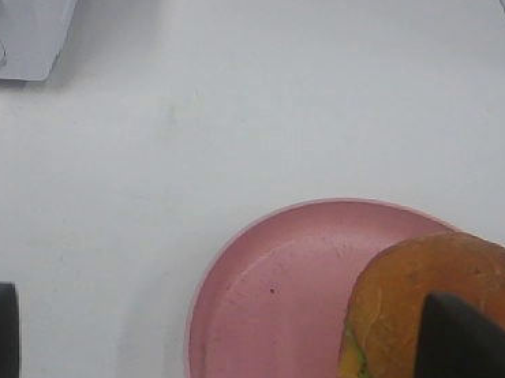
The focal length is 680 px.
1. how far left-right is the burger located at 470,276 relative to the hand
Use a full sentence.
Compared with the fingertips, the burger located at 470,276 sits off to the side by 11.0 cm right.
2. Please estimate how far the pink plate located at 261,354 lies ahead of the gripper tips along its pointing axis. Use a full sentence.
Depth-wise, along the approach, the pink plate located at 261,354 lies in front of the fingers by 20.5 cm.
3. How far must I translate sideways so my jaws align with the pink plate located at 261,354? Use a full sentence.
Laterally, the pink plate located at 261,354 lies away from the gripper tips by 2.3 cm right.
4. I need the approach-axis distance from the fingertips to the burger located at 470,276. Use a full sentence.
The approach depth from the fingertips to the burger located at 470,276 is about 15.9 cm.
